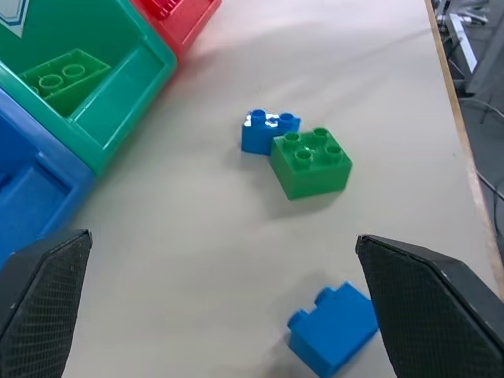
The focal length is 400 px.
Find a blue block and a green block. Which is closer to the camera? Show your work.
Blue block: at (327, 335), depth ≈ 14.2 cm
Green block: at (311, 165), depth ≈ 20.2 cm
Compare the depths: 14.2 < 20.2
Closer: blue block
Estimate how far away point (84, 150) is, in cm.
18.5
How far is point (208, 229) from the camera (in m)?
0.199
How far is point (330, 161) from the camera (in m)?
0.201
